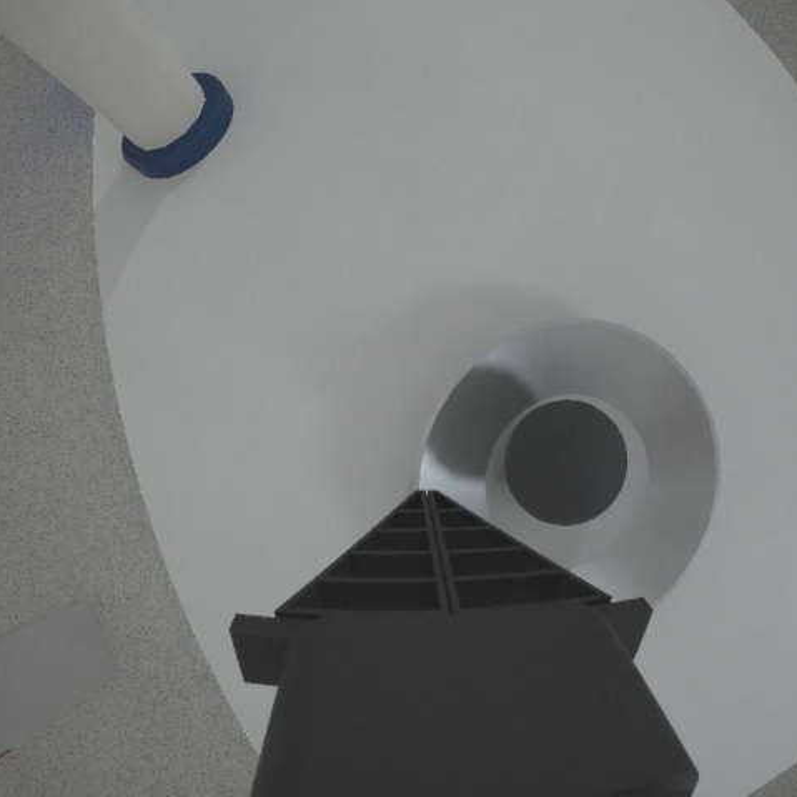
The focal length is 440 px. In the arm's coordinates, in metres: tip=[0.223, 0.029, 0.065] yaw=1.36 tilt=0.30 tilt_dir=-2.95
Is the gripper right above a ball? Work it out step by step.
Ball: pixel (566, 463)
Spot straight below the gripper: (431, 484)
Gap right in the picture ≈ 0.055 m
Gap up in the picture ≈ 0.013 m
Picture right, in the arm's axes = (cos(yaw), sin(yaw)) = (cos(1.36), sin(1.36)) = (0.209, 0.978)
Picture up, in the arm's axes = (-sin(yaw), cos(yaw)) = (-0.978, 0.209)
Move = gap right × picture right + gap up × picture up = 0.055 × (0.209, 0.978) + 0.013 × (-0.978, 0.209) = (-0.001, 0.057) m
Goal = tip + move = (0.223, 0.029) + (-0.001, 0.057) = (0.222, 0.086) m
Length of the move = √((-0.001)² + 0.057²) = 0.057 m
Lined up (within 0.02 m)? 0.057 ≥ 0.02, so no
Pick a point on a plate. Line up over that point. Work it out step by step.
Plate: pixel (649, 423)
Spot straight below the gripper: (431, 484)
Gap right in the picture ≈ 0.118 m
Gap up in the picture ≈ 0.027 m
Picture right, in the arm's axes = (cos(yaw), sin(yaw)) = (cos(1.36), sin(1.36)) = (0.209, 0.978)
Picture up, in the arm's axes = (-sin(yaw), cos(yaw)) = (-0.978, 0.209)
Move = gap right × picture right + gap up × picture up = 0.118 × (0.209, 0.978) + 0.027 × (-0.978, 0.209) = (-0.002, 0.121) m
Goal = tip + move = (0.223, 0.029) + (-0.002, 0.121) = (0.221, 0.150) m
Length of the move = √((-0.002)² + 0.121²) = 0.121 m
Lined up already (within 0.02 m)? 0.121 ≥ 0.02, so no
